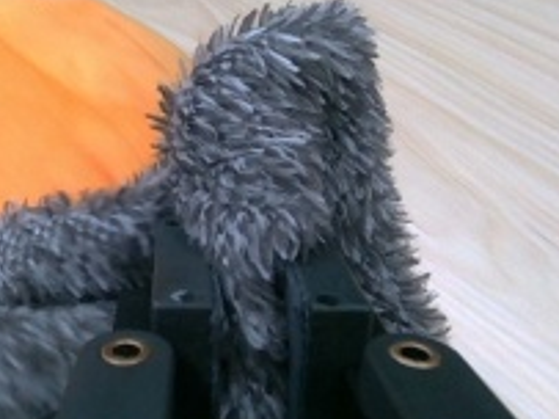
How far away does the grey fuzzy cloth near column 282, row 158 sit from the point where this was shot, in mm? 89 mm
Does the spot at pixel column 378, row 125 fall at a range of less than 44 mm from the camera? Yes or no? no
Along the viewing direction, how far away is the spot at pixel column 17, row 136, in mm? 122 mm
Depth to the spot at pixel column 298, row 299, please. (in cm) 7.9 cm
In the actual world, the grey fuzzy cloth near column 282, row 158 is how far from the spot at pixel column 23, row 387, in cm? 4.9 cm
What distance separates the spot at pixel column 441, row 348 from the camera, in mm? 74 mm
